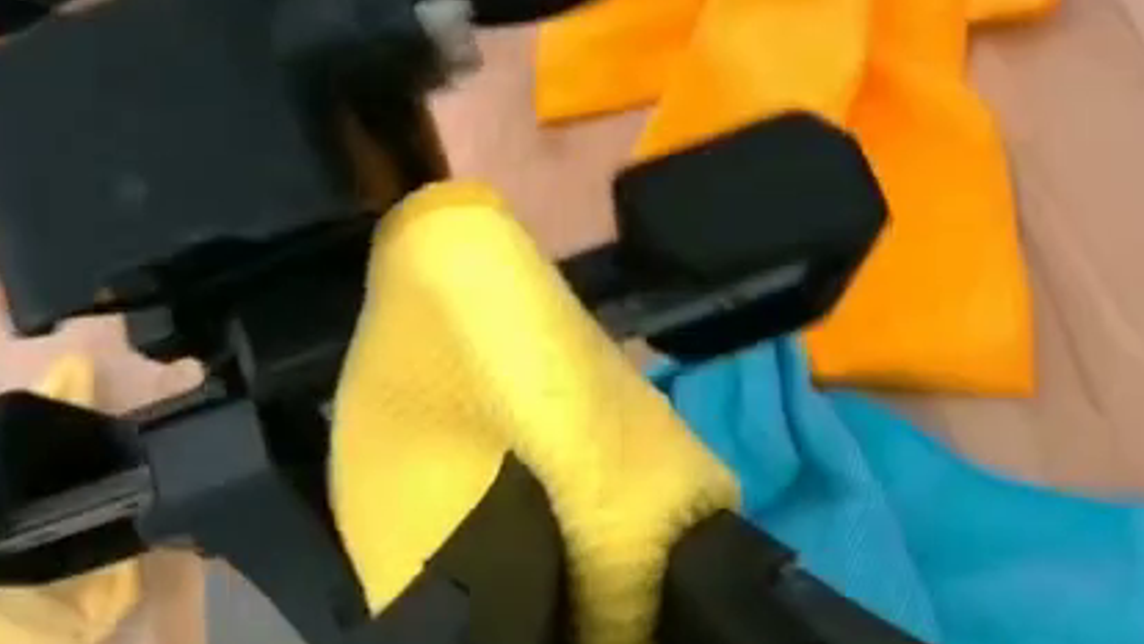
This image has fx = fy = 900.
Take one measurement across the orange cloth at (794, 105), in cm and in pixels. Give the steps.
True size ≈ 21.1 cm
Endpoints: (536, 87), (991, 119)
Size in pixels = sqrt((991 - 536)^2 + (119 - 87)^2) = 456 px
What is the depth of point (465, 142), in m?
0.487
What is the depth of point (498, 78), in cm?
49.3
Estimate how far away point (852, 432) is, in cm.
33.1
